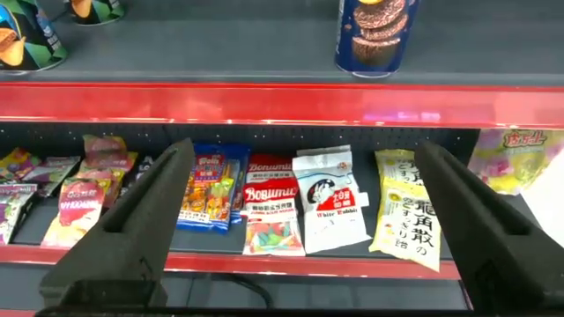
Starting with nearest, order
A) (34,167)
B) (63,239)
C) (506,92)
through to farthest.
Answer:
(506,92), (63,239), (34,167)

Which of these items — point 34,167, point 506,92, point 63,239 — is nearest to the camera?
point 506,92

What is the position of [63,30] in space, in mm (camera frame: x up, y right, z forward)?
(170, -282, 380)

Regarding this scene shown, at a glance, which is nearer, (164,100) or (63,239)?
(164,100)

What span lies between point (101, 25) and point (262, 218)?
43.2 cm

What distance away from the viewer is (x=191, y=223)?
2.030 feet

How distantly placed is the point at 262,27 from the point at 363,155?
1.591ft

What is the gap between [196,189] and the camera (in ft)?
2.180

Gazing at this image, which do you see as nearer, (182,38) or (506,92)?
(506,92)

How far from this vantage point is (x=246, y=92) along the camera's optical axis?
0.920 ft

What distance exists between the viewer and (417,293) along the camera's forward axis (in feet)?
2.968

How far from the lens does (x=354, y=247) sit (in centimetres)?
59.1

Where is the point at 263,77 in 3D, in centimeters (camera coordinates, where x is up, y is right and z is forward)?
(7.9, -1.5, 27.9)

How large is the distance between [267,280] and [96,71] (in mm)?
817

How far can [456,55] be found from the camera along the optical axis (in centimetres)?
29.9

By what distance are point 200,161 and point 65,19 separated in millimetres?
382

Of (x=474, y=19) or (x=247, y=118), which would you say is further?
(x=474, y=19)

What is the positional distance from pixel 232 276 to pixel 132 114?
783mm

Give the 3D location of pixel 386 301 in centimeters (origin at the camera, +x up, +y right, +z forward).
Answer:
(-43.8, 33.1, 89.4)

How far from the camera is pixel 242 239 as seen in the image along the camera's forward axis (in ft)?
2.002

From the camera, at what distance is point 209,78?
0.283 metres

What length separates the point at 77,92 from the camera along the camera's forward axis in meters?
0.292

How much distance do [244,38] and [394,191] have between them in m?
0.489
